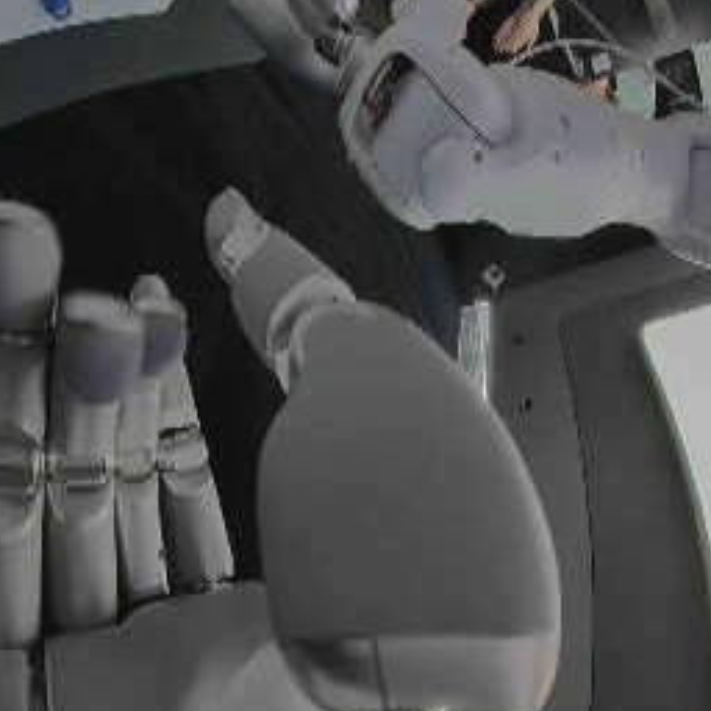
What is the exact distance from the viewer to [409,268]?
2.19 m

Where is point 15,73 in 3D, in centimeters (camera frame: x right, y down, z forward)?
(-27.7, -21.2, 19.7)

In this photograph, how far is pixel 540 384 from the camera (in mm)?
2164

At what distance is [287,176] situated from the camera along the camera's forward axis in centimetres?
128.7

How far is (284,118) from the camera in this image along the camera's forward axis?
1.30 m

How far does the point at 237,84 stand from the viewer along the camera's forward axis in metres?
1.12

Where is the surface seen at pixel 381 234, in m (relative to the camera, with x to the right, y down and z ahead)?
(0.146, -0.484, 1.893)

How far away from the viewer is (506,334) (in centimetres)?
270.9

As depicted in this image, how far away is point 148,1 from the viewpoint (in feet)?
0.85

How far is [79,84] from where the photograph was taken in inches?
11.46

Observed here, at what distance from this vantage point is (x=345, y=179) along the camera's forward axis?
163.5cm
